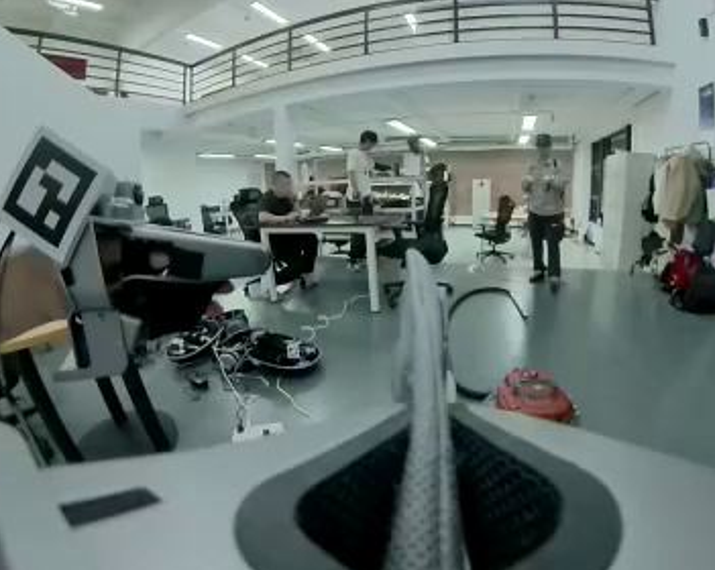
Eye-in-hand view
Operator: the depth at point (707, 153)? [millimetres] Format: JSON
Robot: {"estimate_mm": 1452}
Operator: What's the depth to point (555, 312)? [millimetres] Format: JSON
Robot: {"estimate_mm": 2209}
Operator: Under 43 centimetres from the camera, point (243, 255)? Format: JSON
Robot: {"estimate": true}
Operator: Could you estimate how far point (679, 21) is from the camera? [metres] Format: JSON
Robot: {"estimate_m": 1.408}
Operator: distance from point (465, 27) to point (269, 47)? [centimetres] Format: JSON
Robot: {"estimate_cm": 334.2}
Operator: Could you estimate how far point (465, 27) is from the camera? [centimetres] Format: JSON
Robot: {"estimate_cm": 308.0}
